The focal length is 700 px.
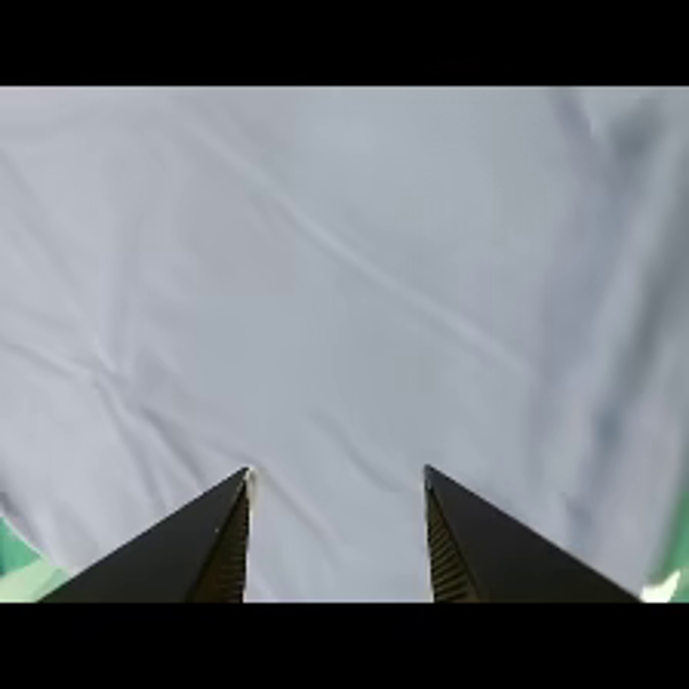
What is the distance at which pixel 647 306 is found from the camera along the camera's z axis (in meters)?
0.281

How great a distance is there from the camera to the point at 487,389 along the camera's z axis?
1.046ft

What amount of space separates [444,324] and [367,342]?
40 millimetres

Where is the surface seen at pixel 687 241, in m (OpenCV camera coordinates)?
(0.149, -0.054, 0.271)

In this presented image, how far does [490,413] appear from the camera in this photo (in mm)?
320

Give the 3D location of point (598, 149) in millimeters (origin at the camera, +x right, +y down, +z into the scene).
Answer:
(118, -92, 279)

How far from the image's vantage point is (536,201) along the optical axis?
292 millimetres

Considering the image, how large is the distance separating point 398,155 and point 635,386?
14.1cm

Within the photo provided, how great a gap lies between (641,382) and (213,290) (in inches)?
8.41

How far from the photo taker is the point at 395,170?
0.318 m

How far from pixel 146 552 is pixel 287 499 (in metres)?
0.267

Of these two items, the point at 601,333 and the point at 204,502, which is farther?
the point at 601,333

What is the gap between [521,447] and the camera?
0.316 metres

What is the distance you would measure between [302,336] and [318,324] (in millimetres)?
11

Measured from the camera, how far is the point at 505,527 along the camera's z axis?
133 millimetres

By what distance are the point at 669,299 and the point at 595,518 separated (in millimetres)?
97

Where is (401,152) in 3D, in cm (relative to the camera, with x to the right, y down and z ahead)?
(4.6, -10.3, 31.5)

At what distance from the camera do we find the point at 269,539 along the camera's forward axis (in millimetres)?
396

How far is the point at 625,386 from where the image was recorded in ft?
0.952

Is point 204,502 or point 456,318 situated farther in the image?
point 456,318
